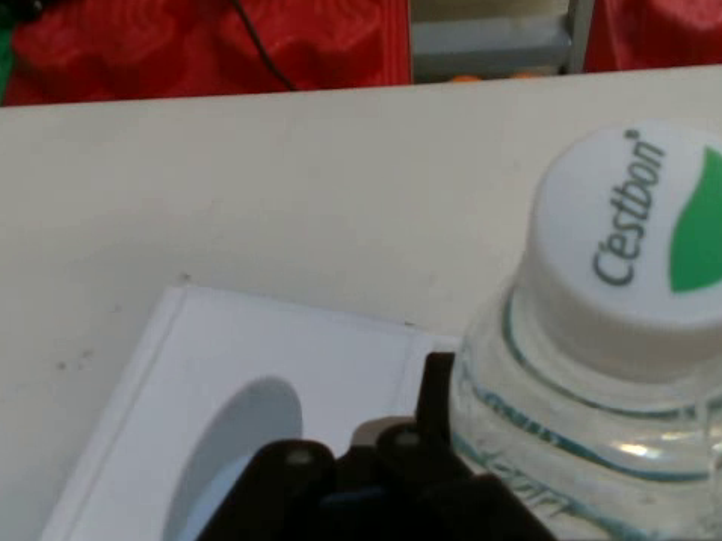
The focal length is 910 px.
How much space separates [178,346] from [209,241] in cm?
13.7

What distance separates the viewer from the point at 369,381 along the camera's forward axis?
0.334 m

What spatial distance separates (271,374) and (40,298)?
18.1cm

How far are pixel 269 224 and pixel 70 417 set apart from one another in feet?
0.443

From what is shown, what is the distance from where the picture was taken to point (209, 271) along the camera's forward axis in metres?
0.468

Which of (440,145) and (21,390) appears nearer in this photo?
(21,390)

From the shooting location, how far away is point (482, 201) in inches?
18.88

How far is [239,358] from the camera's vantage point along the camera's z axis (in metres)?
0.345

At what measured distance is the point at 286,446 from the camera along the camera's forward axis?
0.140 meters

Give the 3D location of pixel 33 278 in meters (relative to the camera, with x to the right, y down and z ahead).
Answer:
(-0.165, 0.004, 0.475)

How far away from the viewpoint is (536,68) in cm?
123.2

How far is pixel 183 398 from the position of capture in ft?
1.107

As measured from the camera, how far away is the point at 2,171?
518 millimetres

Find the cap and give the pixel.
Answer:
(662, 239)

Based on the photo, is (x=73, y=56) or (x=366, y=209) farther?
(x=73, y=56)

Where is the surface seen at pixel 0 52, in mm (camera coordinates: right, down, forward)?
(-280, -171, 727)

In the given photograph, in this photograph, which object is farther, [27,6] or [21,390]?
[27,6]

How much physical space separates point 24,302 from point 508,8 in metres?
1.008
